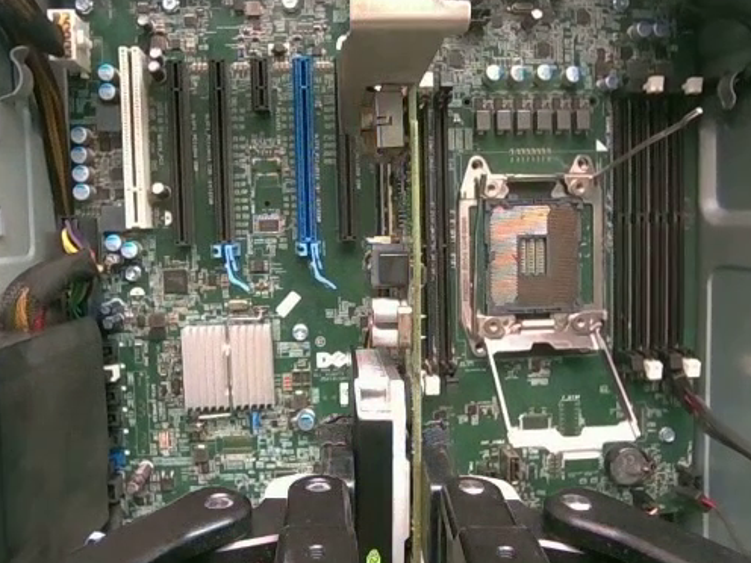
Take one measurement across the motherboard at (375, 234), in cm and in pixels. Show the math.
True size ~ 30.6 cm
Opposite edges: (101, 241), (694, 228)
Size in the image = sqrt((694 - 101)**2 + (241 - 228)**2) = 593 px
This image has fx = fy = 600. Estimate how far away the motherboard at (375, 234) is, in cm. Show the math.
Distance = focal length * true size / size in the image = 600 * 30.6 / 593 = 31.0 cm
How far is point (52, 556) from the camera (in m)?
0.218
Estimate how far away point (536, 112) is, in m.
0.302
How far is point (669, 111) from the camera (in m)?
0.310
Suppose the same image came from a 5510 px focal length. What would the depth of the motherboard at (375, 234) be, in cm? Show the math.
Distance = focal length * true size / size in the image = 5510 * 30.6 / 593 = 284.3 cm
